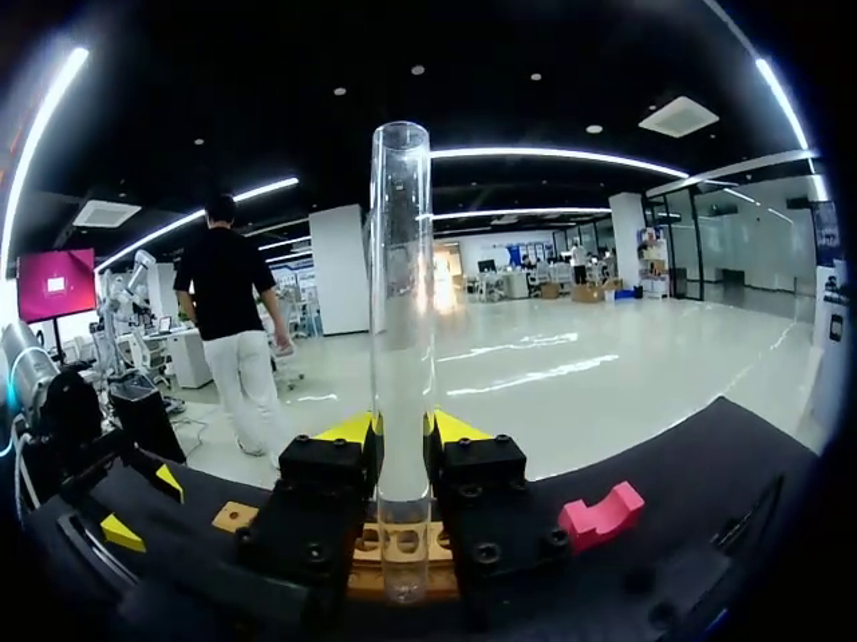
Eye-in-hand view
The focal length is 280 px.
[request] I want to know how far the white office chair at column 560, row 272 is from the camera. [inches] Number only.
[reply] 218.5
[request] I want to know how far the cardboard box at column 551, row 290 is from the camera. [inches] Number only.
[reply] 224.6
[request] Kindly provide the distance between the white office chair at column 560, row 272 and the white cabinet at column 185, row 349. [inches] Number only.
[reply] 269.6
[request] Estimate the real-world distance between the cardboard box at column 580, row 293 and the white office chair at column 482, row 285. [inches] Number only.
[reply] 84.6
